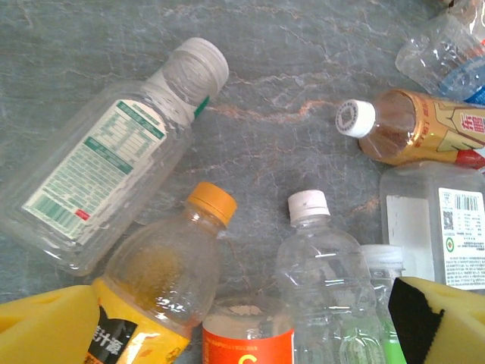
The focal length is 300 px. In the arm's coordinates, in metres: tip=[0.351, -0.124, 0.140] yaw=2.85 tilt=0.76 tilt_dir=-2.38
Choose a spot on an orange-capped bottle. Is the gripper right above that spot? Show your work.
Orange-capped bottle: at (163, 280)
Spot straight below the gripper: (184, 271)
Error right in the image ≈ -0.011 m
Error up in the image ≈ -0.004 m
Image right, in the arm's axes = (cos(yaw), sin(yaw)) = (cos(2.85), sin(2.85)) = (-0.958, 0.287)
Image up, in the arm's axes = (-sin(yaw), cos(yaw)) = (-0.287, -0.958)
Move = error right × image right + error up × image up = -0.011 × (-0.958, 0.287) + (-0.004) × (-0.287, -0.958) = (0.012, 0.001) m
New position = tip + move = (0.351, -0.124) + (0.012, 0.001) = (0.363, -0.123) m
Length of the move = √(0.012² + 0.001²) = 0.012 m
Lined up (within 0.02 m)? 0.012 < 0.02, so yes
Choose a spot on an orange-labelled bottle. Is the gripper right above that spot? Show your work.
Orange-labelled bottle: at (246, 341)
Spot straight below the gripper: (184, 271)
Error right in the image ≈ 0.033 m
Error up in the image ≈ -0.037 m
Image right, in the arm's axes = (cos(yaw), sin(yaw)) = (cos(2.85), sin(2.85)) = (-0.958, 0.287)
Image up, in the arm's axes = (-sin(yaw), cos(yaw)) = (-0.287, -0.958)
Move = error right × image right + error up × image up = 0.033 × (-0.958, 0.287) + (-0.037) × (-0.287, -0.958) = (-0.021, 0.045) m
New position = tip + move = (0.351, -0.124) + (-0.021, 0.045) = (0.330, -0.079) m
Length of the move = √((-0.021)² + 0.045²) = 0.050 m
Lined up (within 0.02 m)? 0.050 ≥ 0.02, so no
